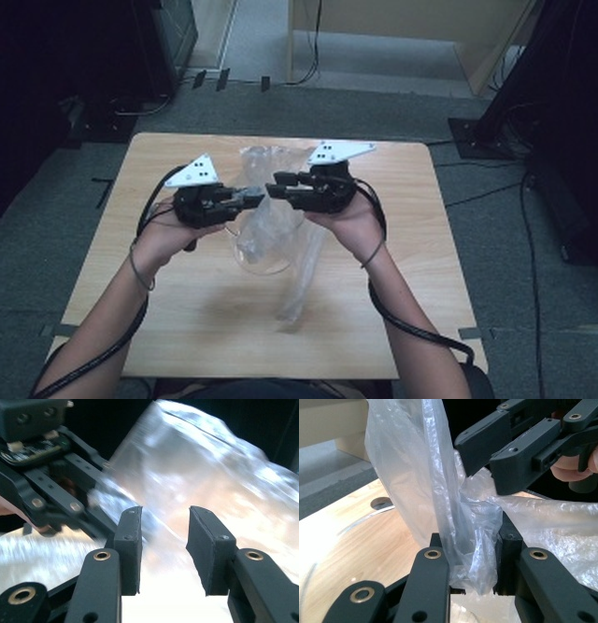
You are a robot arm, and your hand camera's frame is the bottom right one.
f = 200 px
The actual distance between the bag seen at x=469, y=539 and the point at x=471, y=575 is close to 16 mm.
The distance between the lens and the bag seen at x=469, y=539 is 91 mm.
Of the point at x=302, y=409 and the point at x=395, y=520, the one in front from the camera's view is the point at x=395, y=520.
Of the point at x=471, y=575 and the point at x=368, y=538, the lower depth value goes to the point at x=471, y=575.
